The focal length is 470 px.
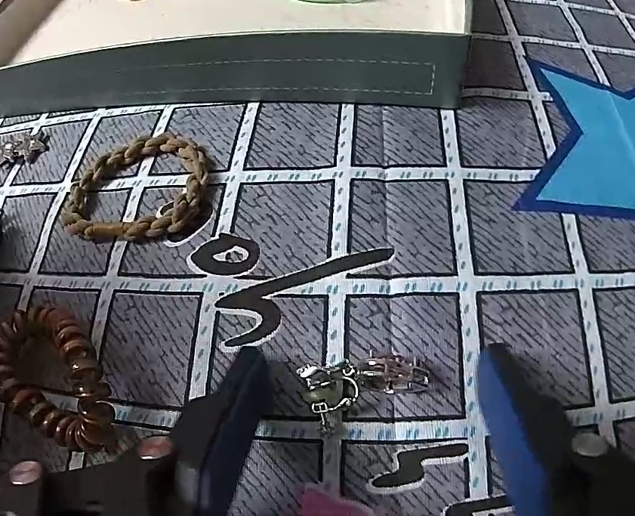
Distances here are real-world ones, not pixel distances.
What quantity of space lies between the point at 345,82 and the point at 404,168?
0.041 metres

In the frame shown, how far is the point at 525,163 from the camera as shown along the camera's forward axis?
154mm

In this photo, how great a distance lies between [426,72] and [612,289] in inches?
3.91

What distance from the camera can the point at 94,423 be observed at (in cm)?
11.2

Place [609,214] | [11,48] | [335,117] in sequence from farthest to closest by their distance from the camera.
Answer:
[11,48] → [335,117] → [609,214]

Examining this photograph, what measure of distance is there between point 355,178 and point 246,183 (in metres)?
0.038

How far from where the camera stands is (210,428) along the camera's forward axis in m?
0.084

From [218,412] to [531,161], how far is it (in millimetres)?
135

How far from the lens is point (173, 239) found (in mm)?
155

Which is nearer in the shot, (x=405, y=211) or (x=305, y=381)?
(x=305, y=381)

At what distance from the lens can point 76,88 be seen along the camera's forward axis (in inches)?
7.26

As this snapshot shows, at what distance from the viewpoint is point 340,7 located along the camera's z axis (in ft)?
0.688

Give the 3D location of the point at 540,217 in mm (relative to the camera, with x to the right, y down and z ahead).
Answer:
(74, -13, 143)

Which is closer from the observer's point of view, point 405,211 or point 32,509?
point 32,509

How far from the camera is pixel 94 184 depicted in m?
0.169

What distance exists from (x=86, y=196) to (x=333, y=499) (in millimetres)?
142

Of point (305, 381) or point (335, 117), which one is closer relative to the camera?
point (305, 381)

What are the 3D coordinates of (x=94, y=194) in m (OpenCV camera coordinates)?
(-0.091, -0.024, 0.171)

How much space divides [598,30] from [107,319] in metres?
0.264

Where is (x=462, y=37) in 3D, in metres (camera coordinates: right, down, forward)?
(0.048, -0.074, 0.139)

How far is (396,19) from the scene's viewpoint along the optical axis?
0.201 meters

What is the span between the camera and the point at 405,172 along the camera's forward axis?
0.514 feet

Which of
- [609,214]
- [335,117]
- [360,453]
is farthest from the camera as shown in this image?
[335,117]
